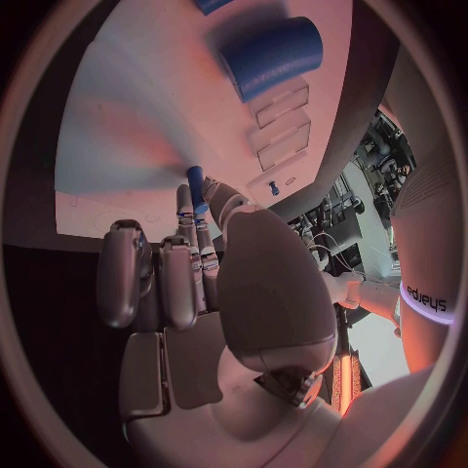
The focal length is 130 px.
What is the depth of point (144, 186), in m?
0.13
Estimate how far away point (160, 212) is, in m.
0.18
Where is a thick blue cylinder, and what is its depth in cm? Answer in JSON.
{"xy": [195, 175], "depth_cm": 12.6}
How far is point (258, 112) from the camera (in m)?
0.09
